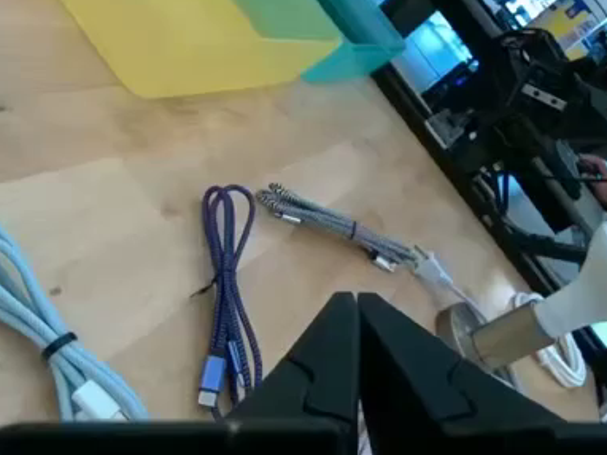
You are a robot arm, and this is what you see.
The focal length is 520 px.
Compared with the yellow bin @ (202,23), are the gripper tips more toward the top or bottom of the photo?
The gripper tips are closer to the bottom edge than the yellow bin @ (202,23).
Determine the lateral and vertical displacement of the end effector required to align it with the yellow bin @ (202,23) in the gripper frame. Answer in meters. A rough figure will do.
Shift 0.10 m to the left and 0.06 m up.
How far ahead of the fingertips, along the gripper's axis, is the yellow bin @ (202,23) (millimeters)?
Around 395 mm to go.
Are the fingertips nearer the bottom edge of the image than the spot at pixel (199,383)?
No.
